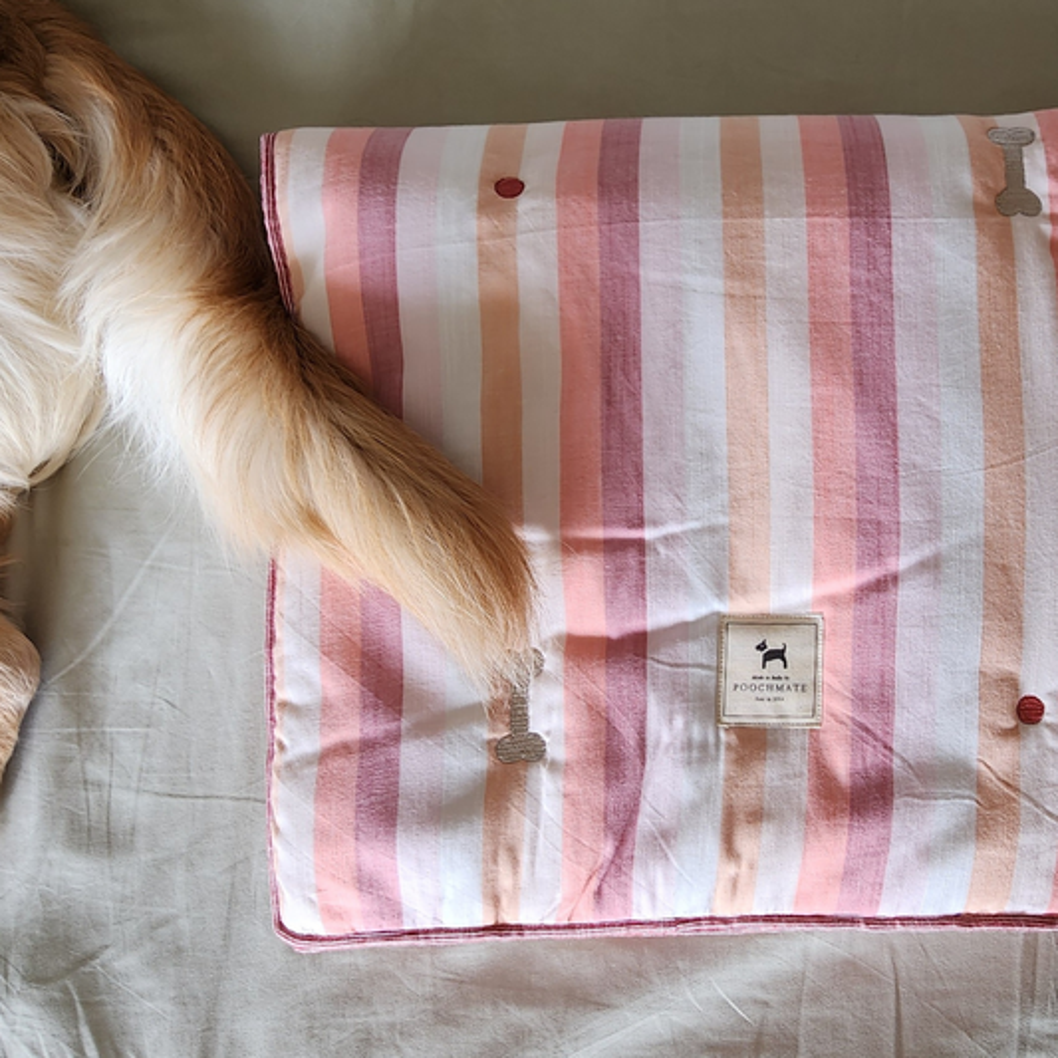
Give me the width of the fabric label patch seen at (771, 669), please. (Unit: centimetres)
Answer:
That'd be about 5.7 cm.
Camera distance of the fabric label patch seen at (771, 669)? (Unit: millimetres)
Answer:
751 mm, roughly.
